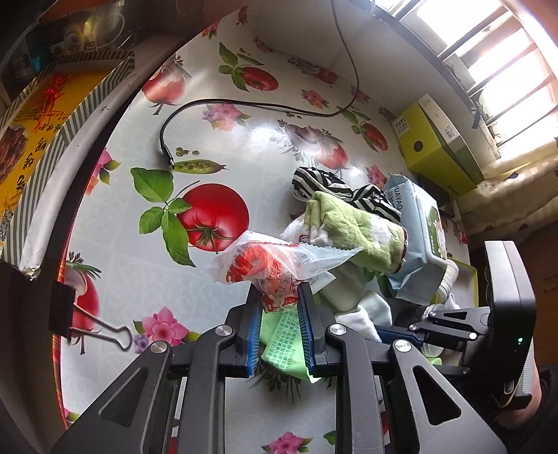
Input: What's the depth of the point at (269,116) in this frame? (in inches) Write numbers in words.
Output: Ten inches.
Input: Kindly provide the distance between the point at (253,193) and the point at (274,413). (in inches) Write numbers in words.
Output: Nine inches.
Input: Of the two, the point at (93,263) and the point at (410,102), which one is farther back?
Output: The point at (410,102).
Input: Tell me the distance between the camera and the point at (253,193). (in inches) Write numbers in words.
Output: Nine inches.
